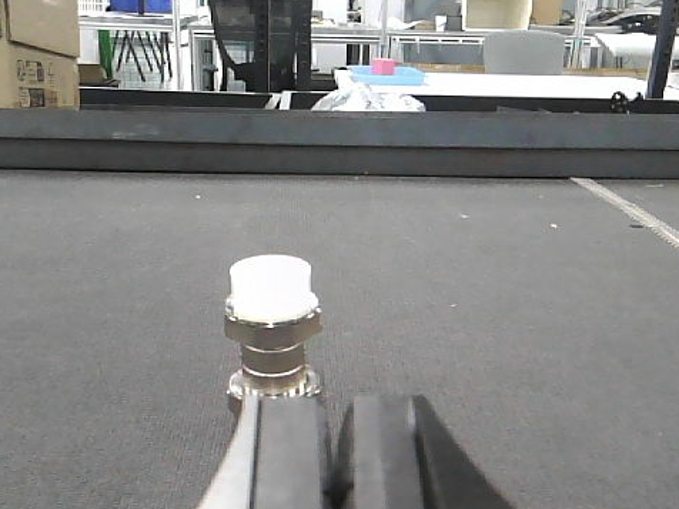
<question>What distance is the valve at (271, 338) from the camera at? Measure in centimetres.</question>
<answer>34.8 centimetres</answer>
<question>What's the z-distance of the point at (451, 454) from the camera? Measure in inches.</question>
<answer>3.8 inches</answer>
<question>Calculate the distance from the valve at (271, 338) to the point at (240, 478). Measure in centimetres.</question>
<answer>25.9 centimetres</answer>
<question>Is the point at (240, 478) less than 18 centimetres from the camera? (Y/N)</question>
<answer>Y</answer>
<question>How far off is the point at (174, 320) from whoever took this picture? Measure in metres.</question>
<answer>0.521 metres</answer>
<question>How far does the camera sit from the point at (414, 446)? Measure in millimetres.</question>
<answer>95 millimetres</answer>
